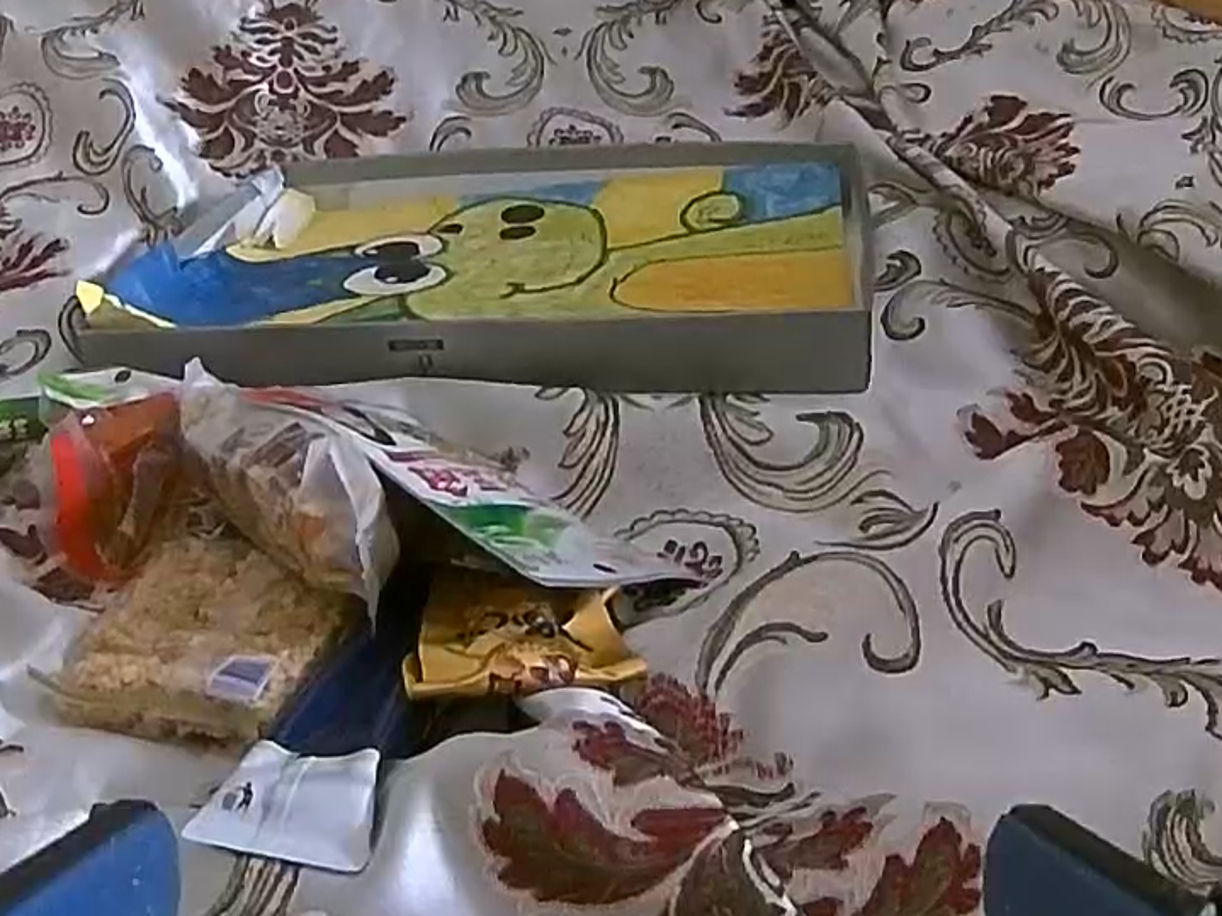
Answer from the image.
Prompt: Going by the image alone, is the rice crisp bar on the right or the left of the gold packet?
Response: left

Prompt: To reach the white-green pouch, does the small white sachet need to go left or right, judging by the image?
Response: right

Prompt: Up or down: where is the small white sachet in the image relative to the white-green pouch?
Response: down

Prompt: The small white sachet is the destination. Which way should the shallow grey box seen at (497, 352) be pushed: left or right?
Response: left

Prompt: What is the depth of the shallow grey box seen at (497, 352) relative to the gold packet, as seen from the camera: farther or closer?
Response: farther

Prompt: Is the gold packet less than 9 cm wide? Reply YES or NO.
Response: YES

